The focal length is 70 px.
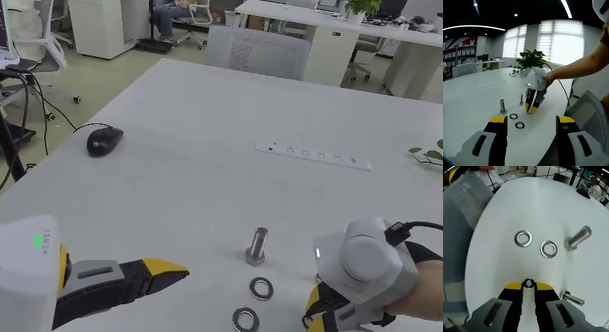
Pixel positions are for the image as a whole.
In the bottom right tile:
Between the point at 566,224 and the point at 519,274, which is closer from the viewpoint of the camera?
the point at 519,274

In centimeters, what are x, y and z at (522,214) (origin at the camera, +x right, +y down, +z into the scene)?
(-0.9, -8.8, 17.2)

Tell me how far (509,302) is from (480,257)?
0.391ft

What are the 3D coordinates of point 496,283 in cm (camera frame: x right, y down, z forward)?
(-5.6, 6.6, 12.0)

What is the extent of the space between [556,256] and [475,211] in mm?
264

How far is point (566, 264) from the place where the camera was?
0.429 ft

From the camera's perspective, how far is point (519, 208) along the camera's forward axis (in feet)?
0.587

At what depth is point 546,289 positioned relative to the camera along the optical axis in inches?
3.18

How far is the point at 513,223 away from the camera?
0.533ft

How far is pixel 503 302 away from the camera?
5.7 cm

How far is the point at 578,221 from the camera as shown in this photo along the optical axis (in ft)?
0.559

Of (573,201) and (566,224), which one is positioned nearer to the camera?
(566,224)

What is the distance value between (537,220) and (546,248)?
0.072m

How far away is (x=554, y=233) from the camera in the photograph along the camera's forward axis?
0.153 m

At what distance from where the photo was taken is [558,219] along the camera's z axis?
16.8 cm

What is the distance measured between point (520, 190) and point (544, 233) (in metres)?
0.215

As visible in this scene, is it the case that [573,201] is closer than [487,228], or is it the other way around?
[487,228]

